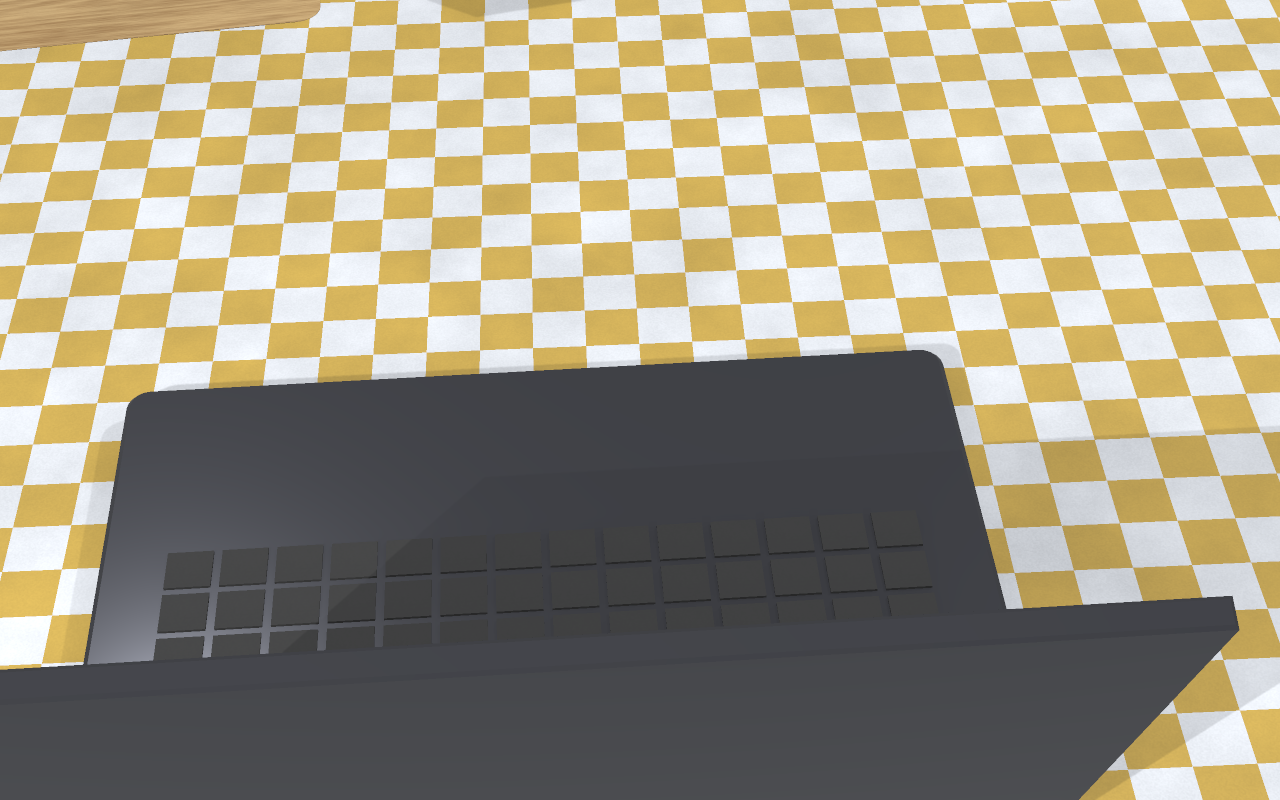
the laptop at pixel (579, 553) depth (from camera) (cm) = 67.9
camera depth of the surface at (212, 553) (cm) = 68.1
more remote of the surface at (25, 786) and the surface at (820, 358) = surface at (820, 358)
estimated depth of the surface at (1001, 780) (cm) = 55.1
Distance (the laptop at pixel (579, 553), the surface at (935, 498)) (cm) = 12.9
sensor-to-surface at (935, 498) distance (cm) = 69.7
camera depth of the surface at (710, 551) (cm) = 68.1
sensor-to-surface at (383, 535) distance (cm) = 68.7
